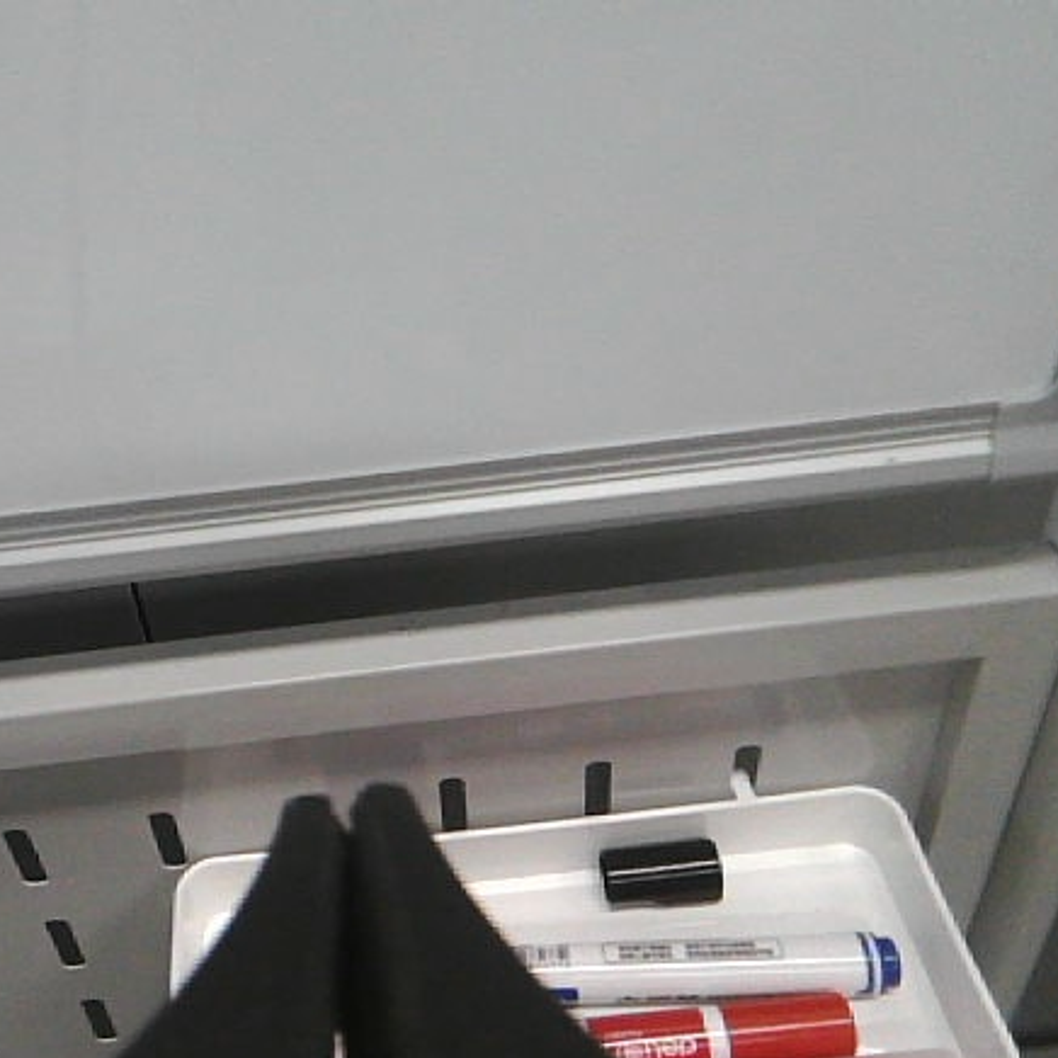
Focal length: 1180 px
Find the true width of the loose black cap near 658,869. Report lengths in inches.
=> 0.7 inches
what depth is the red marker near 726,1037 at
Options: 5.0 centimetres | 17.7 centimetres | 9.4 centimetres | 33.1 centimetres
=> 33.1 centimetres
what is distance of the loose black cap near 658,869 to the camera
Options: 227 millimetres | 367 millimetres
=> 367 millimetres
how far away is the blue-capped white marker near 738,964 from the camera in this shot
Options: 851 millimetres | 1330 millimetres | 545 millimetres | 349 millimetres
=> 349 millimetres
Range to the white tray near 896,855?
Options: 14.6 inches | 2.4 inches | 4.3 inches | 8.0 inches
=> 14.6 inches
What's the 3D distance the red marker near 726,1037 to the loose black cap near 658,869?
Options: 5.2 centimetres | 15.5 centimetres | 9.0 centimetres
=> 5.2 centimetres
